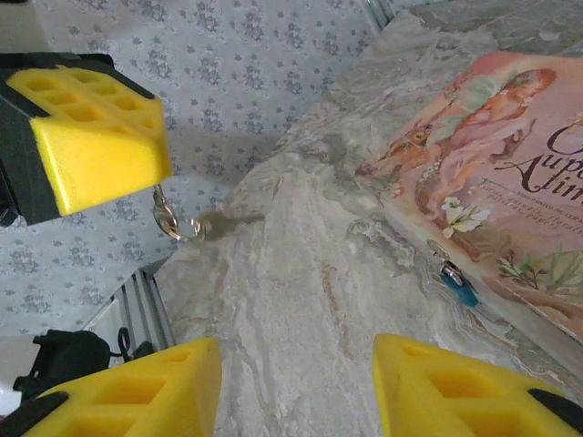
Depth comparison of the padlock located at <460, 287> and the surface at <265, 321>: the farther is the surface at <265, 321>.
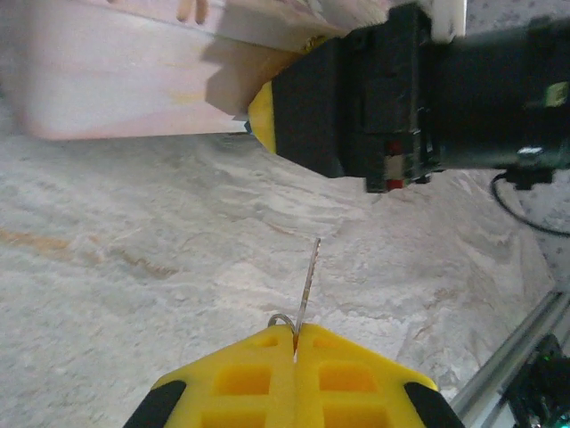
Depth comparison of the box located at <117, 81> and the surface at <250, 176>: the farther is the surface at <250, 176>.
